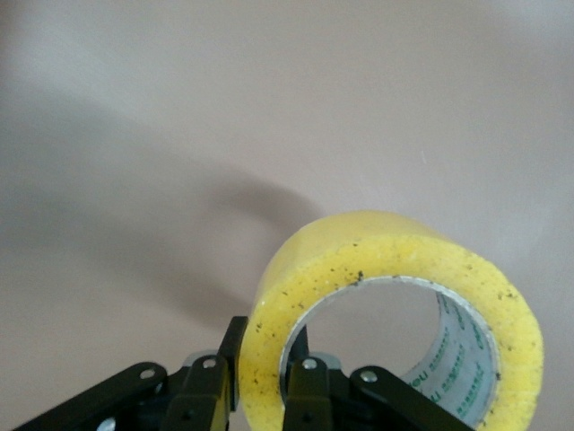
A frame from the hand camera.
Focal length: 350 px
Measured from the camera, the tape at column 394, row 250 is 11 cm away.
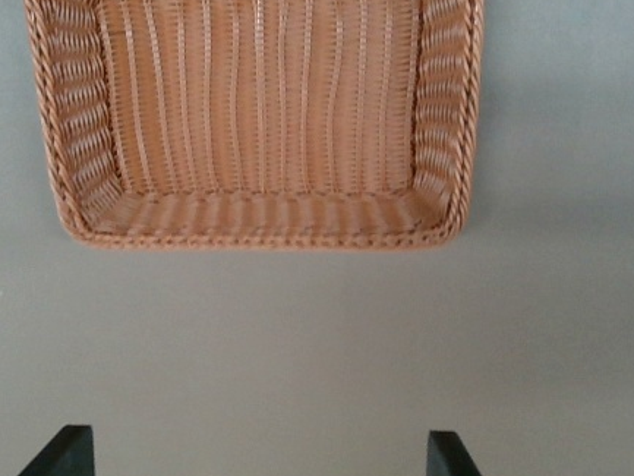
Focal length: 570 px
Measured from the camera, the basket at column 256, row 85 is 49 cm away.
